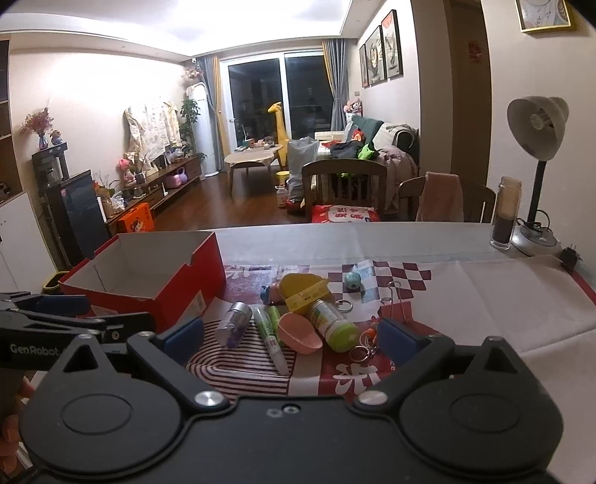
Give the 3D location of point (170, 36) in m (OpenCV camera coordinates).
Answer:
(-1.757, -3.155, 2.808)

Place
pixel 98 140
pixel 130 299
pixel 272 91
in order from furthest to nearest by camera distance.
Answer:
pixel 272 91 > pixel 98 140 > pixel 130 299

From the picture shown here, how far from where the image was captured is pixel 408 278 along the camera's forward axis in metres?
0.502

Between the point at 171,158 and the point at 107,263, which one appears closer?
the point at 107,263

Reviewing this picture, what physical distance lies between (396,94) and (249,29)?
105.35 inches

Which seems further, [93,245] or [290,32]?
[290,32]

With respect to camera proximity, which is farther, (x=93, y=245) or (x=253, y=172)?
(x=253, y=172)

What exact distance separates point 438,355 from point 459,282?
49.1cm

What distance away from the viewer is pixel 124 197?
2703mm

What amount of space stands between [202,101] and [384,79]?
3.132 metres

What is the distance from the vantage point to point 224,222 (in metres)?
2.770

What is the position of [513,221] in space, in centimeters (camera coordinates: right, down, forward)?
(54.5, -8.1, 51.8)

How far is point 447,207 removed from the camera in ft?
3.300

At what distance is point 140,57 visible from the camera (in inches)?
105.63

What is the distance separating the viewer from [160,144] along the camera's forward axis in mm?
3417

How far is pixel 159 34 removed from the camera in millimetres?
2586

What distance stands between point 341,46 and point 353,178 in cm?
351.5

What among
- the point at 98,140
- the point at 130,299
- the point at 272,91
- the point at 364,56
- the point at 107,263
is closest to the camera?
the point at 130,299

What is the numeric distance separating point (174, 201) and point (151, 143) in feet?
2.911

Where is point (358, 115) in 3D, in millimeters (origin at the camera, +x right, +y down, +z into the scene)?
(1042, -2172, 3899)

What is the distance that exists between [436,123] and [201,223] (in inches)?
94.78

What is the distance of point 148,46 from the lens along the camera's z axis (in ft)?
8.179

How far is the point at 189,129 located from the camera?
4.061 m
